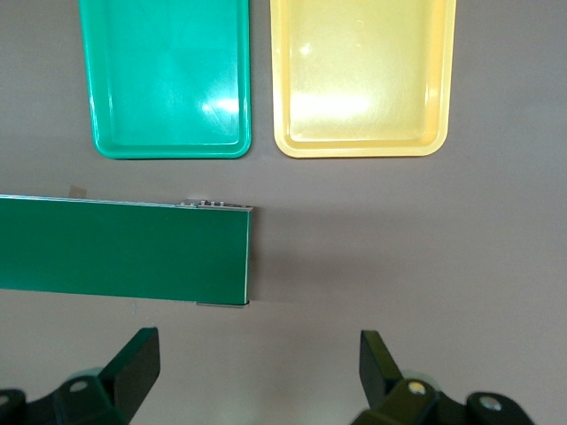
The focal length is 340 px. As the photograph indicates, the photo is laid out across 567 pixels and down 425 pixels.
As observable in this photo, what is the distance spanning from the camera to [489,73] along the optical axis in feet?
1.72

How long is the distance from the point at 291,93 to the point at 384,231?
0.891 feet

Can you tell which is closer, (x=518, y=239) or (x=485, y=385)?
(x=518, y=239)

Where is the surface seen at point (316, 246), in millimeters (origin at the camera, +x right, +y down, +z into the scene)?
(53, 55, 584)

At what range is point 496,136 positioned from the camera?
1.779 ft

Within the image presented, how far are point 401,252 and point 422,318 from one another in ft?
0.42

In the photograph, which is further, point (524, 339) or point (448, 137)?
point (524, 339)

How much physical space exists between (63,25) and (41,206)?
0.29m

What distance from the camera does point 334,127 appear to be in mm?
550

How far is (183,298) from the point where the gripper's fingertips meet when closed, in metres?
0.41

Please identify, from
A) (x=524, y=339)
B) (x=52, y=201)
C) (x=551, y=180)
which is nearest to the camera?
(x=52, y=201)

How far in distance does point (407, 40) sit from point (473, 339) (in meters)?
0.52

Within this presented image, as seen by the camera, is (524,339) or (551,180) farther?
(524,339)

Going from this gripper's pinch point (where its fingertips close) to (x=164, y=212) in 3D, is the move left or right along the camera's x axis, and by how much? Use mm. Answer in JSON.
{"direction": "left", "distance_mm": 170}

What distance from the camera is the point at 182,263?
52.5 centimetres

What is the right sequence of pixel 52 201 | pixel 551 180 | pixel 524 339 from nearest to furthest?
pixel 52 201 → pixel 551 180 → pixel 524 339

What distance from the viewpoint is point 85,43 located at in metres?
0.52

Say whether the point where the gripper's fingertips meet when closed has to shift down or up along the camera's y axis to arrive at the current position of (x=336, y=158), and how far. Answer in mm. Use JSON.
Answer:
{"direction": "up", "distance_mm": 149}

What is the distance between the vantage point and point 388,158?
0.55 meters

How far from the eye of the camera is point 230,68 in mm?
537

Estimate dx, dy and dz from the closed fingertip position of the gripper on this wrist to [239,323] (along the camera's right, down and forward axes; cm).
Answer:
(-7.2, 13.7, 45.0)

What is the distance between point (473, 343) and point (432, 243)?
0.20 metres

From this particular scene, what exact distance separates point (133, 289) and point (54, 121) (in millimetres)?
308

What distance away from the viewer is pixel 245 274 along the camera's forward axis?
533mm

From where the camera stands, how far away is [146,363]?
136 millimetres

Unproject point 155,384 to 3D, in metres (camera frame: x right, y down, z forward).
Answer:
(-0.246, 0.322, 0.641)

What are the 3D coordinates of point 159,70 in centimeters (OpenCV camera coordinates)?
(-20.2, -22.9, 54.2)
